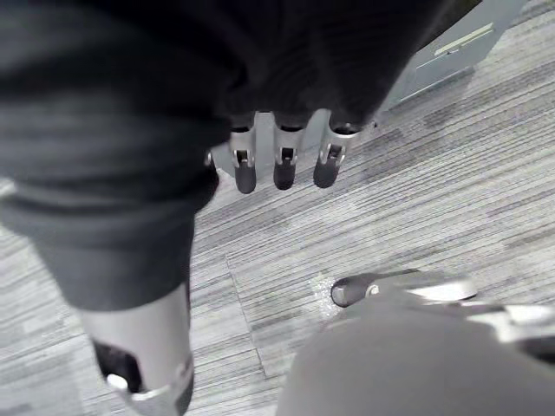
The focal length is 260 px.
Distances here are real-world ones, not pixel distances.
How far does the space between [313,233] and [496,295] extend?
1.179 ft

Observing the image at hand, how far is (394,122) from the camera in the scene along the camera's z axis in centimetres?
55.0

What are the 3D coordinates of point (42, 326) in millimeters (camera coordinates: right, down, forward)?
(-699, 334, 785)

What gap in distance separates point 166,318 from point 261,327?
574mm

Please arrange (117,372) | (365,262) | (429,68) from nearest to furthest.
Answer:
(117,372)
(429,68)
(365,262)

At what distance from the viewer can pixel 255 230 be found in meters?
0.617

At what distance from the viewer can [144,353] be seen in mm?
66

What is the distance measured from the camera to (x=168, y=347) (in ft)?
0.234

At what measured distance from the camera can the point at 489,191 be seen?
49.9cm

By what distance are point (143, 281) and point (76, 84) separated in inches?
1.62

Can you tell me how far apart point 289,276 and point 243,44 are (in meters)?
0.564

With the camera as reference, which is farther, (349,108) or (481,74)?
(481,74)

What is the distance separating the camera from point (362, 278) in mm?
537

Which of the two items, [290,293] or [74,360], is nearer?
[290,293]

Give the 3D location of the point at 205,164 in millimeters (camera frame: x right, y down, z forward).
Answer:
(-16, -13, 64)

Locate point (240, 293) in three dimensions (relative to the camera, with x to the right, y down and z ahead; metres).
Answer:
(-0.074, 0.180, 0.617)

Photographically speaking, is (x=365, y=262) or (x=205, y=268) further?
(x=205, y=268)

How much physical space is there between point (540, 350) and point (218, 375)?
2.020 feet

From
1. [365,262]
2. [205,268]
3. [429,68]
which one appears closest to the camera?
[429,68]

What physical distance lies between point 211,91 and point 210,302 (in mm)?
643

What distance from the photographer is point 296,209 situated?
0.593 metres

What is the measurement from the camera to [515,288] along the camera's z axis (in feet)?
1.581

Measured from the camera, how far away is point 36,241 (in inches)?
2.12
